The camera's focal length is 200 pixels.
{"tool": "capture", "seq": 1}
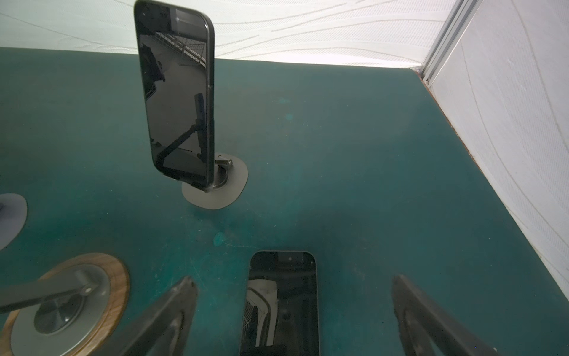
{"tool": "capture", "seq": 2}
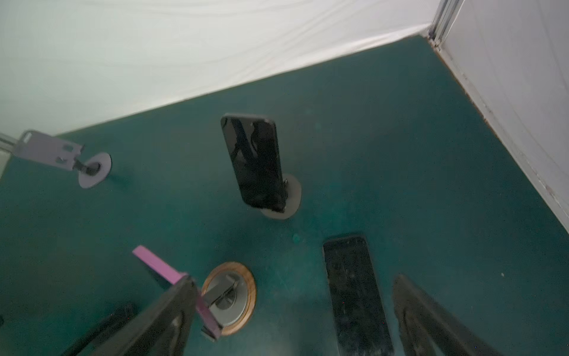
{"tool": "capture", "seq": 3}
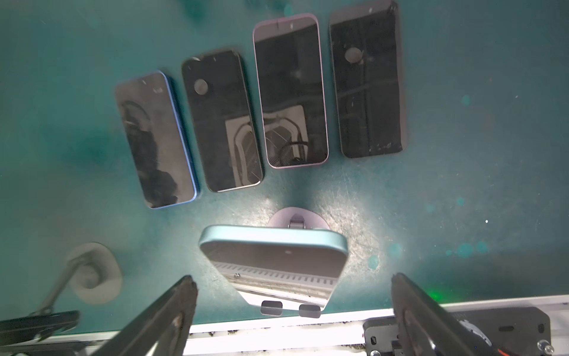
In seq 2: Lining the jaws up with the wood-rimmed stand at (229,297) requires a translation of 97 mm left and 216 mm down.
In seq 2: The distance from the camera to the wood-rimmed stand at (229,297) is 312 mm.
